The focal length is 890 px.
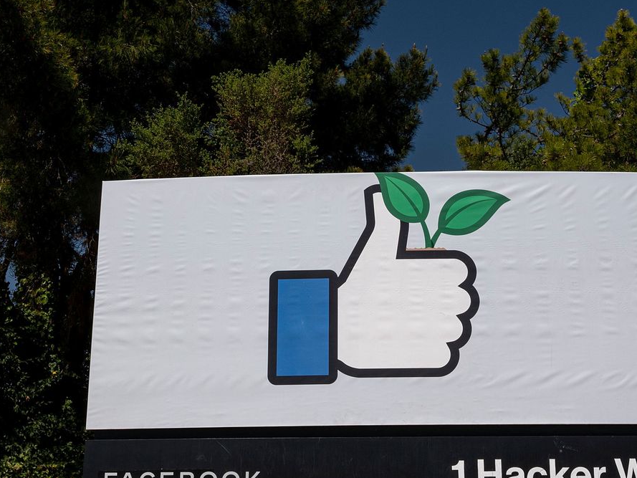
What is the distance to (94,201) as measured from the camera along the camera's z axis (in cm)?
1354

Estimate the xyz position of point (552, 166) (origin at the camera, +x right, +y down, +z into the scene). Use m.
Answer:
(3.58, -1.10, 13.40)

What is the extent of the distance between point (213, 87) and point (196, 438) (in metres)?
8.36

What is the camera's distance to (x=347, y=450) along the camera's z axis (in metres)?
7.35

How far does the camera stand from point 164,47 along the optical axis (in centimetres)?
1490

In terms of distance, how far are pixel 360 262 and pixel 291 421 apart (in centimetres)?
147

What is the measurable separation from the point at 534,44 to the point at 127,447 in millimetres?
13312

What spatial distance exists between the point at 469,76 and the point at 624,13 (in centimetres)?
363

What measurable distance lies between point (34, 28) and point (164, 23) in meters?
2.81

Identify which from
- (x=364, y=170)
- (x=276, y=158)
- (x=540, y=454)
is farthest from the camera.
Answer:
(x=364, y=170)

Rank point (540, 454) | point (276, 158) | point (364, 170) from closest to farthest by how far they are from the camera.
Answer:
point (540, 454) < point (276, 158) < point (364, 170)

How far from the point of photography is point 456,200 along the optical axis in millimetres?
7784

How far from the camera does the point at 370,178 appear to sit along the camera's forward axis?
7982 millimetres

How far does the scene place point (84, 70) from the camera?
14.8 m

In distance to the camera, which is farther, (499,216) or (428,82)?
(428,82)

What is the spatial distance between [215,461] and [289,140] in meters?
7.31

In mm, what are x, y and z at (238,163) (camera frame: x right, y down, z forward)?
(-1169, -1116, 13309)

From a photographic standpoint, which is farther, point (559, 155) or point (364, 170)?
point (364, 170)

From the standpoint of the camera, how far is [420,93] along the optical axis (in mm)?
17025

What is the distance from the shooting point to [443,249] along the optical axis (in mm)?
7722

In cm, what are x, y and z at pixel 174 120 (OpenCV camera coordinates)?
(-219, -182, 1380)

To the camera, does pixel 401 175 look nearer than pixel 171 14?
Yes

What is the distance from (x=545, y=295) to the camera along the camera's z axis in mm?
7618
